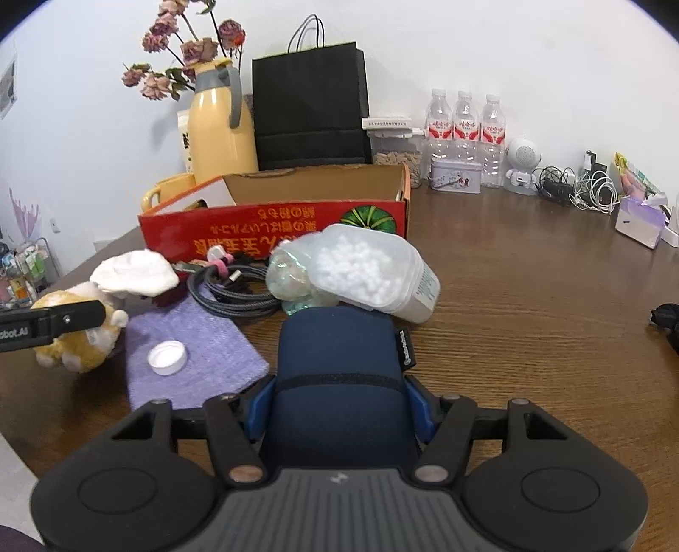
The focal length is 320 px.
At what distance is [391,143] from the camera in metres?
0.580

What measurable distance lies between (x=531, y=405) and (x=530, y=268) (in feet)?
0.937

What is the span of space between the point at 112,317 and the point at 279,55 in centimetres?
66.3

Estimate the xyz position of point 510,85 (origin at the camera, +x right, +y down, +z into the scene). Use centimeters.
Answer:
(40.1, -52.1, 52.7)

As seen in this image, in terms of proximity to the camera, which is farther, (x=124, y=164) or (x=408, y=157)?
(x=124, y=164)

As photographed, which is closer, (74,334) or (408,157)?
(74,334)

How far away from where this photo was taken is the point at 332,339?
13.9 centimetres

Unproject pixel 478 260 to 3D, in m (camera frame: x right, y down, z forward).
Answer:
(0.154, -0.051, 0.327)

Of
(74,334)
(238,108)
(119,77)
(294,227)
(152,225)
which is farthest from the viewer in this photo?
(119,77)

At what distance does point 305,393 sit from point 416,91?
2.460 ft

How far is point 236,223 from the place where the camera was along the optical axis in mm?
314

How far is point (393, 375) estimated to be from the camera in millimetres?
125

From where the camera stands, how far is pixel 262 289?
0.298 meters

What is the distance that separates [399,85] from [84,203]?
1.323 metres

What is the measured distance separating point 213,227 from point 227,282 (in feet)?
0.276

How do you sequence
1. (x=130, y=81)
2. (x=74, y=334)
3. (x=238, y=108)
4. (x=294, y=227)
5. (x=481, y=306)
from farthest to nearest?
(x=130, y=81) → (x=238, y=108) → (x=294, y=227) → (x=481, y=306) → (x=74, y=334)

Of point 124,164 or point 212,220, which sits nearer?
point 212,220

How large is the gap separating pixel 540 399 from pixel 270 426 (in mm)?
165

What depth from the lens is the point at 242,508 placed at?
45 millimetres

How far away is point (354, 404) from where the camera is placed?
4.30 inches

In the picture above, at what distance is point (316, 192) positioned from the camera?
508 millimetres

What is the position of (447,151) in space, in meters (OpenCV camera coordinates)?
(0.242, -0.348, 0.622)

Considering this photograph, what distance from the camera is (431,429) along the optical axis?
0.288 feet
